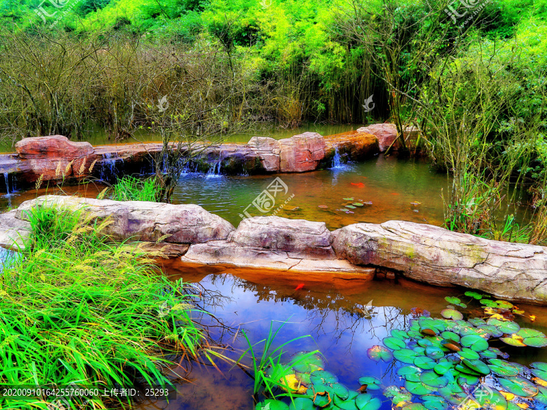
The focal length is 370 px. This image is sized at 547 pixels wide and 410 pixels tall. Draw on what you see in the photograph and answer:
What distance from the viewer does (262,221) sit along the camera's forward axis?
3.79 m

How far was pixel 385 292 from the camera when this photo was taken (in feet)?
10.8

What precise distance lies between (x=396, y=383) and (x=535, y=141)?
3.60m

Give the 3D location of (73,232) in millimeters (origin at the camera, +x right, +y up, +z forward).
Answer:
(-1554, -215, 2837)

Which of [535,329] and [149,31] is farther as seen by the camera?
[149,31]

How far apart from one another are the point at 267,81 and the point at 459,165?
314 inches

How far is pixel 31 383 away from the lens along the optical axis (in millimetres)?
1745

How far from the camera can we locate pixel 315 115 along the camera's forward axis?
12.9 meters

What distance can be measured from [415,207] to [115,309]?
435cm

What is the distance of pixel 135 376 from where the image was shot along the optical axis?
216 centimetres

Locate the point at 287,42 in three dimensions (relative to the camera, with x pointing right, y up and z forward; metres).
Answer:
(0.46, 5.33, 12.12)

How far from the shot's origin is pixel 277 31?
40.1ft

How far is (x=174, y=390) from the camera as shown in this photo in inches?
82.9

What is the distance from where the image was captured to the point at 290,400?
207 cm

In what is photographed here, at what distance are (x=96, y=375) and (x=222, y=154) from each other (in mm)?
5334

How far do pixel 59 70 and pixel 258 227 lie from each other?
19.5 ft

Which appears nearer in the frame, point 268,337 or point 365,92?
point 268,337

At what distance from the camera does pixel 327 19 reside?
1086 centimetres

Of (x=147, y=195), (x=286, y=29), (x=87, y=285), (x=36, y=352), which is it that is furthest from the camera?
(x=286, y=29)

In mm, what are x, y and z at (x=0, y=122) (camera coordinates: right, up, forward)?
(-5862, 1768, 7806)

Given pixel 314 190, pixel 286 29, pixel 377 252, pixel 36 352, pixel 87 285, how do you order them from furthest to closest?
1. pixel 286 29
2. pixel 314 190
3. pixel 377 252
4. pixel 87 285
5. pixel 36 352

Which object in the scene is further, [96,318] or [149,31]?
[149,31]

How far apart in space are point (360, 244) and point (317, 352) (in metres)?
1.34
